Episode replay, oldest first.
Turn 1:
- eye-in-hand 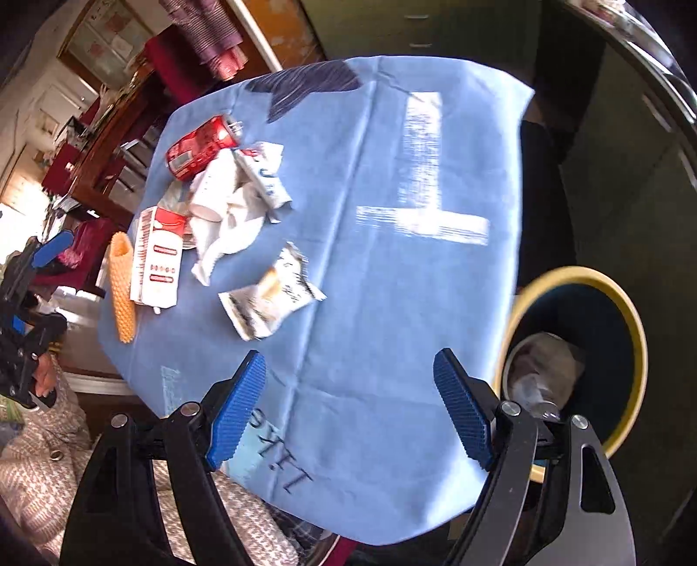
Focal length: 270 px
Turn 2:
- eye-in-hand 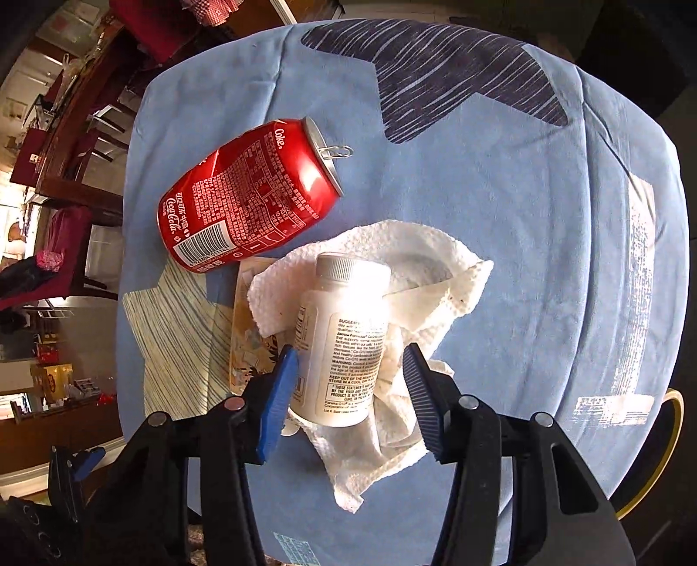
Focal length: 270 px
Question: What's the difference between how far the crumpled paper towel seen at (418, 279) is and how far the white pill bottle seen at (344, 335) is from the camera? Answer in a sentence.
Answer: Depth-wise, the crumpled paper towel seen at (418, 279) exceeds the white pill bottle seen at (344, 335) by 0.027 m.

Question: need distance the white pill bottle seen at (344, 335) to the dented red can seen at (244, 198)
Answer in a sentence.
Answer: The actual distance between the white pill bottle seen at (344, 335) and the dented red can seen at (244, 198) is close to 0.089 m.

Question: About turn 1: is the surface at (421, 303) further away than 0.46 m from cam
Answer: no

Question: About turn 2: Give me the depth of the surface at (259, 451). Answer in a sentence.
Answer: The z-distance from the camera to the surface at (259, 451) is 0.066 m.

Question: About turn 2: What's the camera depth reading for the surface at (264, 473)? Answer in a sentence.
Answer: The surface at (264, 473) appears at a camera distance of 0.181 m.

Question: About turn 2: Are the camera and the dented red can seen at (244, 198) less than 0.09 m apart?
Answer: no

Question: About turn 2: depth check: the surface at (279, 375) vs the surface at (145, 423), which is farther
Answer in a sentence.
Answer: Depth comparison of the surface at (279, 375) and the surface at (145, 423): the farther is the surface at (279, 375).

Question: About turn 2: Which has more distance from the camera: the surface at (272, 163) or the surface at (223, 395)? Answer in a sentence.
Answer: Between the surface at (223, 395) and the surface at (272, 163), the one lying at greater depth is the surface at (223, 395).

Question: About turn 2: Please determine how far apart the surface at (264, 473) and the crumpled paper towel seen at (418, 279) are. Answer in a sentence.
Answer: The Euclidean distance from the surface at (264, 473) to the crumpled paper towel seen at (418, 279) measures 0.200 m.

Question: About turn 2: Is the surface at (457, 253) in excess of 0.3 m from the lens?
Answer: no

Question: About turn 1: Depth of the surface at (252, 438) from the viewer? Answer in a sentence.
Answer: Judging by eye, the surface at (252, 438) is 0.213 m from the camera.

